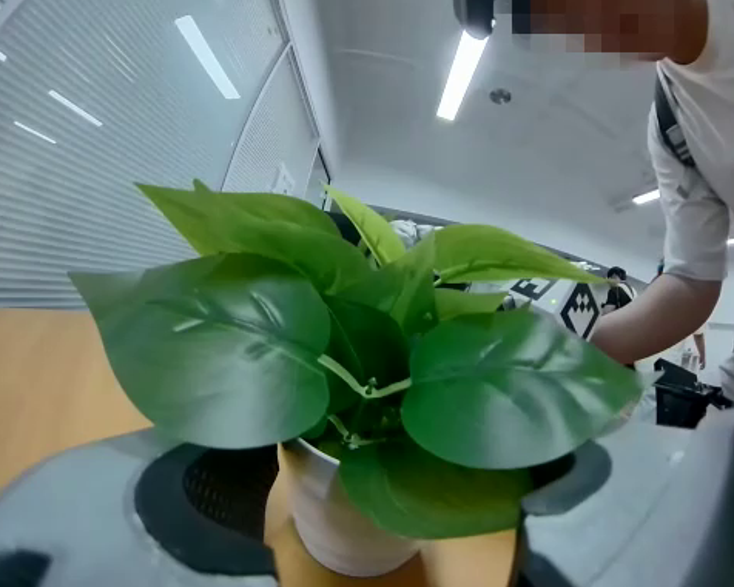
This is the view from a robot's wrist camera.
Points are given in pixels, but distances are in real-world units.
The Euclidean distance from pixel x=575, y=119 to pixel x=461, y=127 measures 160.1 cm.
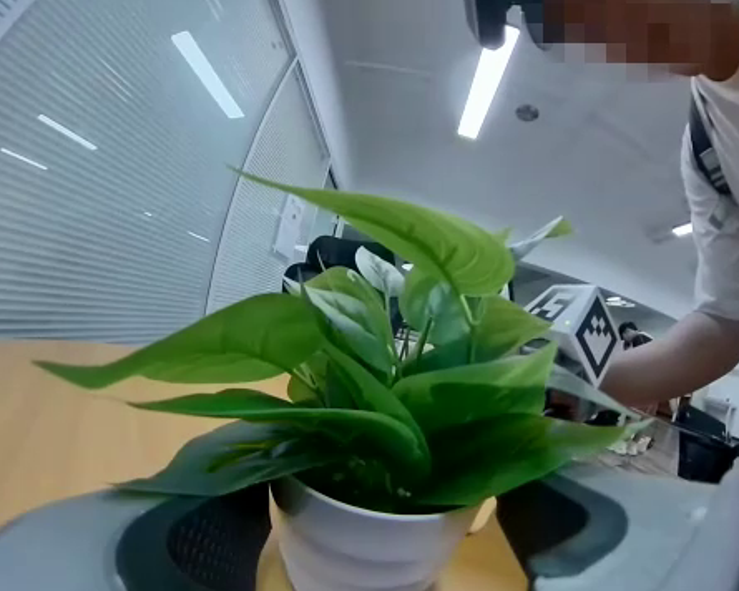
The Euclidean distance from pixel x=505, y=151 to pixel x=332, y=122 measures 217.6 cm.
